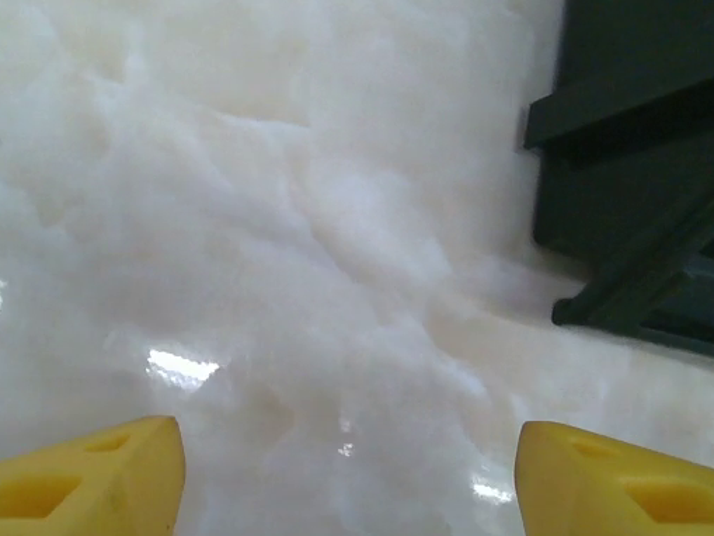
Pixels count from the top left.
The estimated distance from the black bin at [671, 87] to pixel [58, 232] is 13.0 centimetres.
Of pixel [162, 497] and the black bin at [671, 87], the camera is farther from the black bin at [671, 87].
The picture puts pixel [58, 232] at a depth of 11.1 centimetres.
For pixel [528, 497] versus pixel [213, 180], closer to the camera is pixel [528, 497].
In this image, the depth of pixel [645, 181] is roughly 12.5 centimetres.
